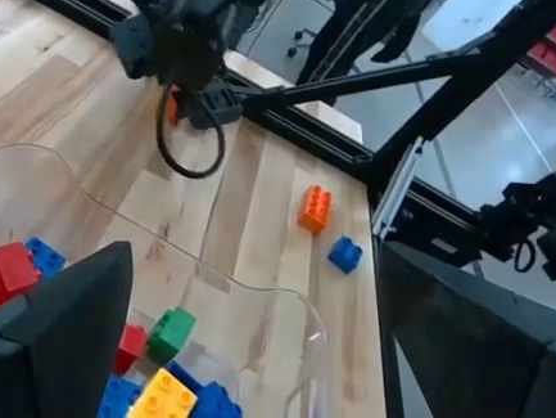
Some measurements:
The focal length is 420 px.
From which side should air be blown at the red block at 10,272 to move it toward the photo's middle, left or right?
=> left
Suppose the red block at 10,272 were placed in the small blue block at 344,252's spot. Would it appear larger in the camera image than it does now?
=> no
If the red block at 10,272 slides left in the image, does the sideways gap between it and the small blue block at 344,252 get smaller?
=> no
